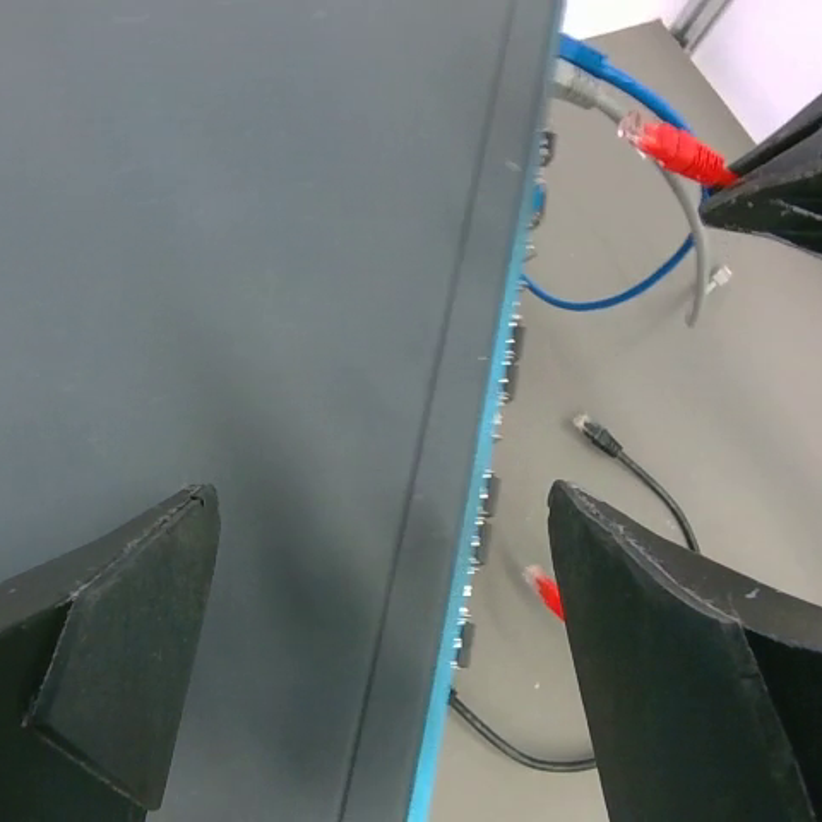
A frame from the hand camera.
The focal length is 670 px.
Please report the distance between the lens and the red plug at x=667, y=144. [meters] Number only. 0.254
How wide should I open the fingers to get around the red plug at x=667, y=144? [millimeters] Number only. 16
